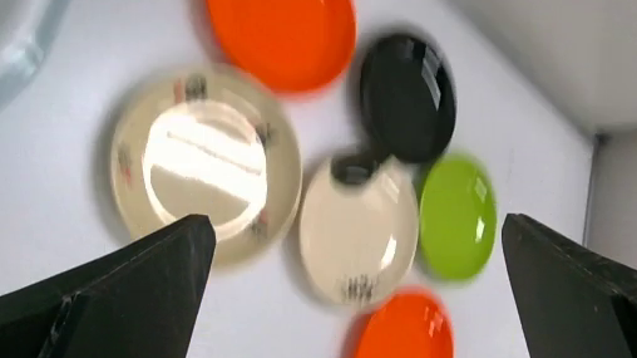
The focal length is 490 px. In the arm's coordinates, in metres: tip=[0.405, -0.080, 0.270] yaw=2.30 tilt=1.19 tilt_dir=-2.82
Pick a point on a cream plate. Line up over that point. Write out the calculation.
Cream plate: pixel (360, 226)
Spot straight below the gripper: (108, 230)
Offset right in the image ≈ 0.228 m
Offset up in the image ≈ 0.004 m
Image right, in the arm's axes = (cos(yaw), sin(yaw)) = (cos(2.30), sin(2.30)) = (-0.666, 0.746)
Image up, in the arm's axes = (-sin(yaw), cos(yaw)) = (-0.746, -0.666)
Move = offset right * image right + offset up * image up = 0.228 * (-0.666, 0.746) + 0.004 * (-0.746, -0.666) = (-0.155, 0.167) m
Goal = tip + move = (0.405, -0.080) + (-0.155, 0.167) = (0.250, 0.087) m
Length of the move = sqrt((-0.155)^2 + 0.167^2) = 0.228 m
Lined up already (within 0.02 m)? 0.228 >= 0.02, so no
